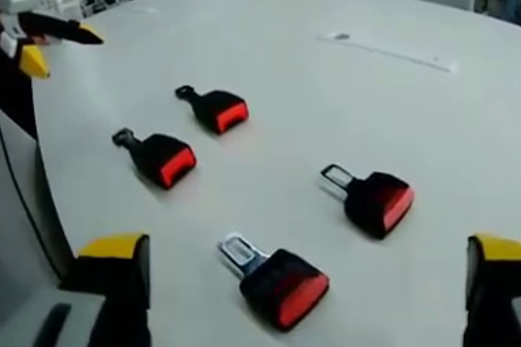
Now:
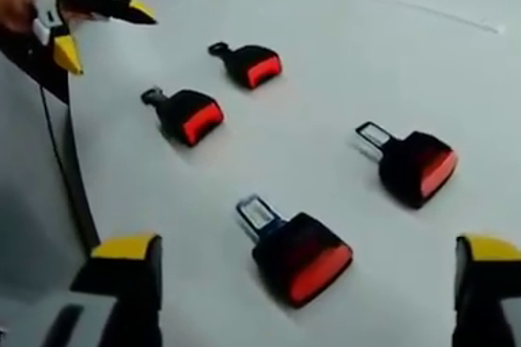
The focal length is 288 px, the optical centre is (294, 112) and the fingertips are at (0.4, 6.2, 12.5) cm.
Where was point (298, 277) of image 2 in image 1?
[283, 304]
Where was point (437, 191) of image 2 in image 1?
[397, 223]
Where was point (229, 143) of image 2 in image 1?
[201, 186]
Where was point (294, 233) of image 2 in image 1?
[275, 267]
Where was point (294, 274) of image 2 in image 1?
[279, 302]
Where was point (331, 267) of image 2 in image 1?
[311, 294]
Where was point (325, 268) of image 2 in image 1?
[307, 296]
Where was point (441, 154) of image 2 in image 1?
[399, 191]
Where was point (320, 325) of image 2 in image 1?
out of view
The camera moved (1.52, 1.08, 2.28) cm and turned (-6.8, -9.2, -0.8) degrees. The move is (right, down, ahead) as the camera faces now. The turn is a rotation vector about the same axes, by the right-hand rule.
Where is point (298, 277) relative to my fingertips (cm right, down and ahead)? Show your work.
Same point in image 1: (283, 304)
Lens distortion: too large to triangulate
Depth ≈ 13.9 cm
Right of the camera ≈ 0.2 cm
Down from the camera ≈ 9.0 cm
Offset = (right, down, depth) - fingertips = (0.2, 9.0, 13.9) - (0.4, 6.2, 12.5) = (-0.2, 2.8, 1.4) cm
If I closed now, would that point be between the fingertips? no
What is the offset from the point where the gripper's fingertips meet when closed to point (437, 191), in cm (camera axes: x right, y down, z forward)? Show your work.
Same point in image 1: (397, 223)
Lens distortion: too large to triangulate
Depth ≈ 18.9 cm
Right of the camera ≈ 10.6 cm
Down from the camera ≈ 5.8 cm
Offset = (right, down, depth) - fingertips = (10.6, 5.8, 18.9) - (0.4, 6.2, 12.5) = (10.2, -0.4, 6.4) cm
If I closed now, would that point be between the fingertips? no
